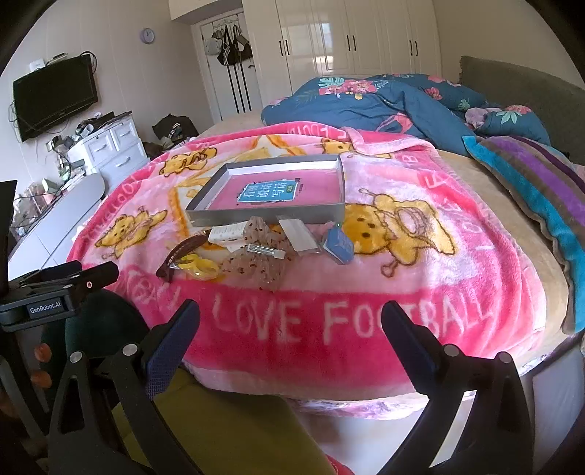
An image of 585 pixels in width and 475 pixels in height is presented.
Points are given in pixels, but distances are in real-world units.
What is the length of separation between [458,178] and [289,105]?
2.254 feet

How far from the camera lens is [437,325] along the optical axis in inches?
8.40

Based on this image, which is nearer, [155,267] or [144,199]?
[155,267]

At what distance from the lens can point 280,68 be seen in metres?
2.13

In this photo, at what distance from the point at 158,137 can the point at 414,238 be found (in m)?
2.56

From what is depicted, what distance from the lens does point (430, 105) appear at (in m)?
0.54

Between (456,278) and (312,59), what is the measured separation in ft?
9.28

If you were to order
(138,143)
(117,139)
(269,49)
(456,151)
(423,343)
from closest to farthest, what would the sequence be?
1. (423,343)
2. (456,151)
3. (117,139)
4. (138,143)
5. (269,49)

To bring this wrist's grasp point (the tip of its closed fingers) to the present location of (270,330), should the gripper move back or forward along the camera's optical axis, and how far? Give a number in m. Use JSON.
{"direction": "forward", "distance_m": 0.119}

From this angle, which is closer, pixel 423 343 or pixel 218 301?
pixel 423 343

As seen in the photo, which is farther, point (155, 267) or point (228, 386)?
point (155, 267)

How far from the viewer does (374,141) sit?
0.60 m

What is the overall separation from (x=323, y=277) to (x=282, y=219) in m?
0.14

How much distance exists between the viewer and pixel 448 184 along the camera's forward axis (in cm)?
39.3

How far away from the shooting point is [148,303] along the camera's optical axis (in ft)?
0.92

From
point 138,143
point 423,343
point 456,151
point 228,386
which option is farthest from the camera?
point 138,143

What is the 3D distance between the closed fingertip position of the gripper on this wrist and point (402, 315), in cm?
6.4

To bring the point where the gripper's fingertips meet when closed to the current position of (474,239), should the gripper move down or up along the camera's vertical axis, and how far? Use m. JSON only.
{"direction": "up", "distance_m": 0.038}

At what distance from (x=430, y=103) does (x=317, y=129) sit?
0.42m

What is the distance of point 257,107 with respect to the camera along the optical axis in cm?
301.8

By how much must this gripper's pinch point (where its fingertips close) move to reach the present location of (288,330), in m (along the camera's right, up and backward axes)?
(-0.004, -0.068, -0.115)

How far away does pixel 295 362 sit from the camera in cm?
22.9

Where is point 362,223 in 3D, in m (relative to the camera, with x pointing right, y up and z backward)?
(0.120, 0.029, -0.365)

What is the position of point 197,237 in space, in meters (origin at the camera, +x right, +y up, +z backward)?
(-0.161, 0.004, -0.368)

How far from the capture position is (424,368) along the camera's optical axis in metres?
0.06

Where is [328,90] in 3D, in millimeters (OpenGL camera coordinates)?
(139, 545, -680)

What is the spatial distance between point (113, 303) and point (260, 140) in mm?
685
